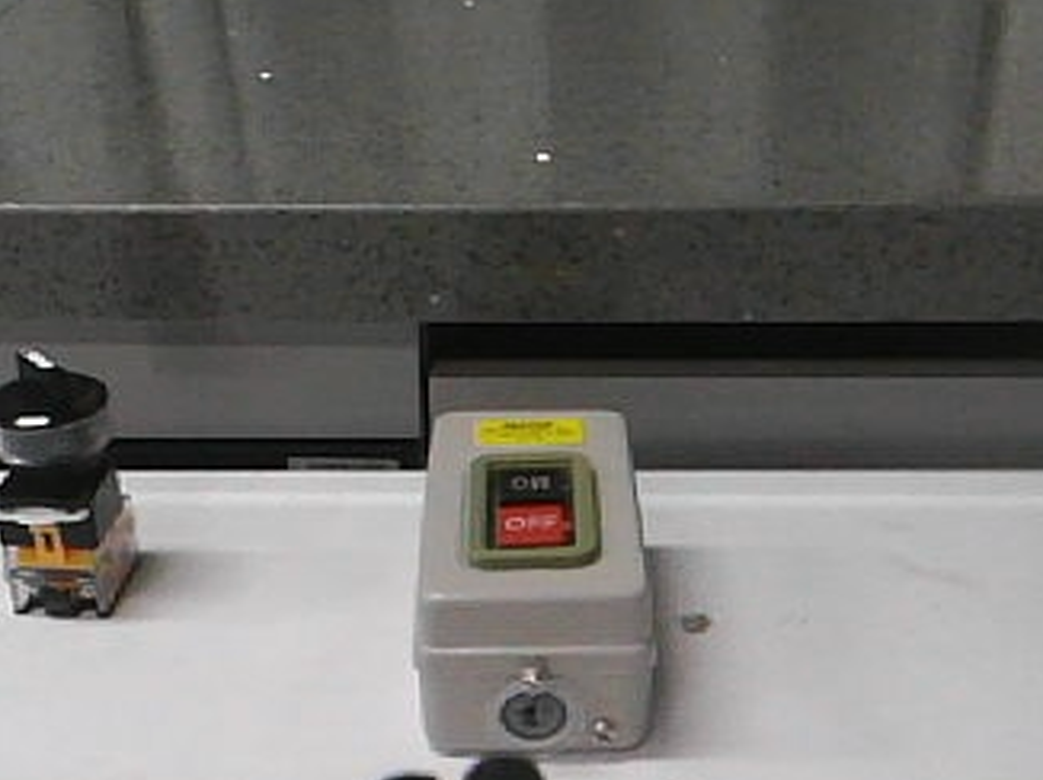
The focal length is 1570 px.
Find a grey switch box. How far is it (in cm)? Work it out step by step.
Location: (535, 592)
Opposite edges: (422, 584), (649, 578)
Size in the image = √((649 - 422)² + (584 - 578)²) = 227 px
Real size ≈ 5.5 cm
Depth = focal length · real size / size in the image = 1570 · 5.5 / 227 = 38.0 cm
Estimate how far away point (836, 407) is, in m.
0.522
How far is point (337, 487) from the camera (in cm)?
52.8
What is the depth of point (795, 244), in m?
0.479
